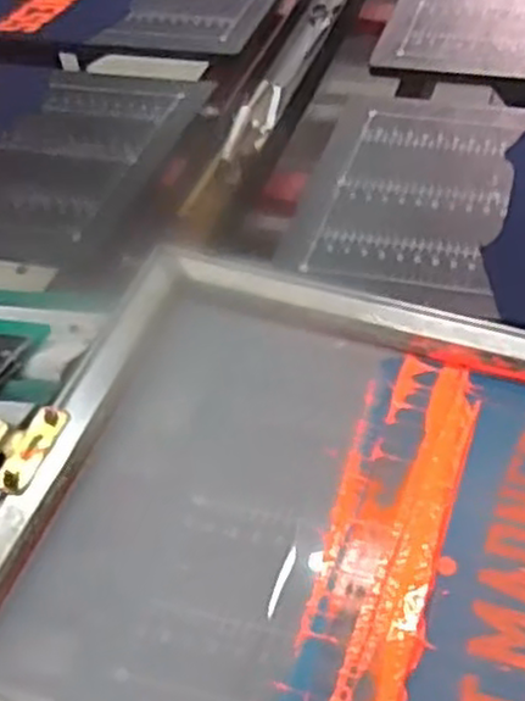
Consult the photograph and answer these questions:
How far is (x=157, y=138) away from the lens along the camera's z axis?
1.12 meters

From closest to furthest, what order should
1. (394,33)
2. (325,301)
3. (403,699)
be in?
(403,699) → (325,301) → (394,33)

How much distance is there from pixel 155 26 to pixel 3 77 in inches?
9.28

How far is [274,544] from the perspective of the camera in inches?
27.67

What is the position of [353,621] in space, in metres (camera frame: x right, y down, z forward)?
(0.066, 0.196, 0.608)

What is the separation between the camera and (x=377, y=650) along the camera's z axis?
591 millimetres

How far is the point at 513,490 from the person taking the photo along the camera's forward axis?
672 millimetres

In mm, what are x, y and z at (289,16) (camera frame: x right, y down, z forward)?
(43, -495, 1289)

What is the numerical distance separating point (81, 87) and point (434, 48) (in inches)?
19.66

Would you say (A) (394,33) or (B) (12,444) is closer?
(B) (12,444)

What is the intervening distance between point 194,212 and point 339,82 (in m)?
0.37

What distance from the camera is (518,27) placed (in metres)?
1.21

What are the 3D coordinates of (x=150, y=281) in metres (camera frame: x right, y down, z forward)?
(-0.102, -0.064, 0.810)

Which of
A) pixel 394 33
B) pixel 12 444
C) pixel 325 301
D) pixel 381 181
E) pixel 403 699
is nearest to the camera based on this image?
pixel 403 699

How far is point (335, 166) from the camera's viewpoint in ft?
3.39

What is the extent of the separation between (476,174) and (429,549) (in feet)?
1.72

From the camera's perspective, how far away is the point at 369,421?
72.6cm

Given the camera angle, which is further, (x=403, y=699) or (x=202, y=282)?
(x=202, y=282)

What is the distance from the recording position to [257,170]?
1.04 m

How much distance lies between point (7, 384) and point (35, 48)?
29.25 inches

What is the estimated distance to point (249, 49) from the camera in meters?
1.25

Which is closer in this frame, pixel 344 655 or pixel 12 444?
pixel 344 655

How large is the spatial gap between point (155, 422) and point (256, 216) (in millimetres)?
320
